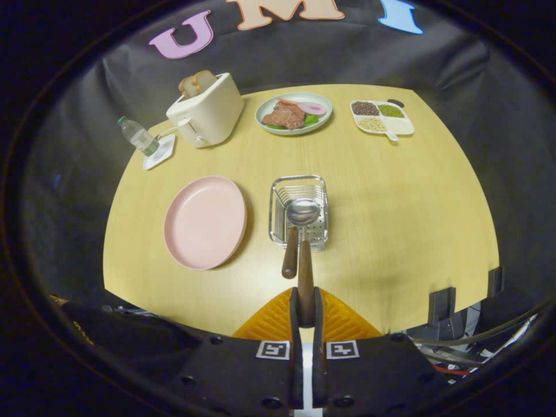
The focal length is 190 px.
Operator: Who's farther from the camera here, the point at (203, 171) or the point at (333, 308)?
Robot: point at (203, 171)
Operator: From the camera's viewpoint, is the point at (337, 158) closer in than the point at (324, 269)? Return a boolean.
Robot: false
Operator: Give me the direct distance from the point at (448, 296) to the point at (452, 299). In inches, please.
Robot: 0.4
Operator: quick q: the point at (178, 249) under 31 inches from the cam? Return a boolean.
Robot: true
